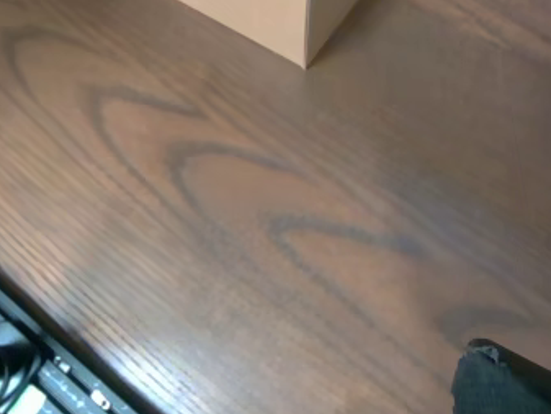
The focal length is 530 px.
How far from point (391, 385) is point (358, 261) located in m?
0.086

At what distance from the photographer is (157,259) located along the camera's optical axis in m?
0.401

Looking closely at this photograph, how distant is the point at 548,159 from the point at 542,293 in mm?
99

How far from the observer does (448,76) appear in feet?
1.438

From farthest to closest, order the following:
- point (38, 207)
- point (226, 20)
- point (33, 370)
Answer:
1. point (226, 20)
2. point (38, 207)
3. point (33, 370)

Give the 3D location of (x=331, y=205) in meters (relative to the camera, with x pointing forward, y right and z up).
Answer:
(0.410, 0.040, 0.002)

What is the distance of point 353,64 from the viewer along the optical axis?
0.444 m

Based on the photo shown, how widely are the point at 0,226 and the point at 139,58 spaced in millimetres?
187

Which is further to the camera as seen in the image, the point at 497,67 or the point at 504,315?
the point at 497,67

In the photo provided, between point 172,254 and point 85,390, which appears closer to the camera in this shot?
point 85,390

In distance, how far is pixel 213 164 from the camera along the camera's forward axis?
42.1cm

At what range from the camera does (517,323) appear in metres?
0.384

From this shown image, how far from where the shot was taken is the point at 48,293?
394 millimetres

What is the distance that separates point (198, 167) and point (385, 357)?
0.637ft

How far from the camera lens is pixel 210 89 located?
441mm

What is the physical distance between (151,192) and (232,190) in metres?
0.066

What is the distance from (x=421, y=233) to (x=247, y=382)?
0.163 m

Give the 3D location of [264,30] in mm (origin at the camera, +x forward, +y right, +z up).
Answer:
(431, -10, 144)

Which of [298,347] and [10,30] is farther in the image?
[10,30]

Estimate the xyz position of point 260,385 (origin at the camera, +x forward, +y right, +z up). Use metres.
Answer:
(0.375, -0.012, -0.123)

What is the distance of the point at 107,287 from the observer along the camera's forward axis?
395 mm

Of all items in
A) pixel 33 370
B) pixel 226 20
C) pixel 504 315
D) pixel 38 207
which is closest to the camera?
pixel 33 370

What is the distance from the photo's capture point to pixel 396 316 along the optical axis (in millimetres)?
387
